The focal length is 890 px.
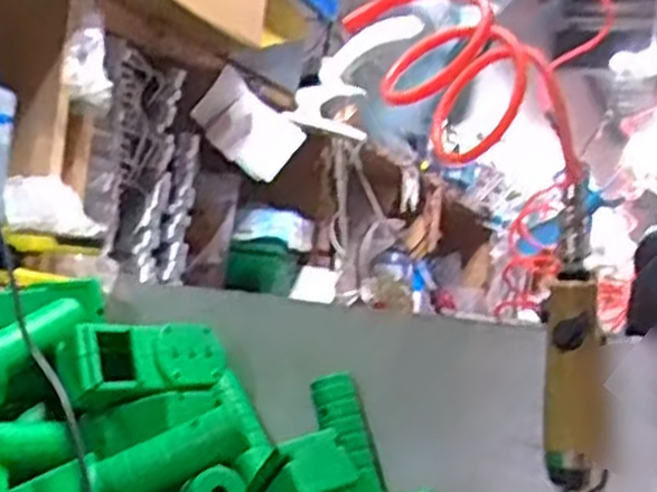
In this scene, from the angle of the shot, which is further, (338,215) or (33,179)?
(338,215)

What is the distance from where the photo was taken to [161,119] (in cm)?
103.7

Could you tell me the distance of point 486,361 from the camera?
25.09 inches

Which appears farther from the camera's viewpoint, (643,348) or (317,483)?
(643,348)

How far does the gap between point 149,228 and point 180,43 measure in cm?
21.7

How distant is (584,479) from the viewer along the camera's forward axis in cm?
60.7

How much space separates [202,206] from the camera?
134.6cm

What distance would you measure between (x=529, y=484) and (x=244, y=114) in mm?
610

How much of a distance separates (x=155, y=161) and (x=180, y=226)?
8.3 cm

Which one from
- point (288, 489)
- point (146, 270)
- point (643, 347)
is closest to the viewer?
point (288, 489)

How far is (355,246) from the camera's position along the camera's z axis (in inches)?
56.61

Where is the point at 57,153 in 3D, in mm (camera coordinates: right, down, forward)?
(-255, -87, 835)

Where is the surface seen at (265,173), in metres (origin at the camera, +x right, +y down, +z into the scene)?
(-0.082, -0.094, 1.163)

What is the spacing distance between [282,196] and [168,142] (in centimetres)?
37.1

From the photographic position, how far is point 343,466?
2.084 ft

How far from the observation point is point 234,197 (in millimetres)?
1306

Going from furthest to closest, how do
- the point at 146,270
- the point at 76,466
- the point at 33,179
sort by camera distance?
the point at 146,270 > the point at 33,179 > the point at 76,466

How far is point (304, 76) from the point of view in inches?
50.53

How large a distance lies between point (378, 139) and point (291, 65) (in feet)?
1.92

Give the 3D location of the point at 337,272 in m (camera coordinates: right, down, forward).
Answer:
(0.014, 0.041, 1.402)

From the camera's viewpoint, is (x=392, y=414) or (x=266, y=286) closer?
(x=392, y=414)

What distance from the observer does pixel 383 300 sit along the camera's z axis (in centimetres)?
187.8

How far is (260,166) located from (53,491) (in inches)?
27.22
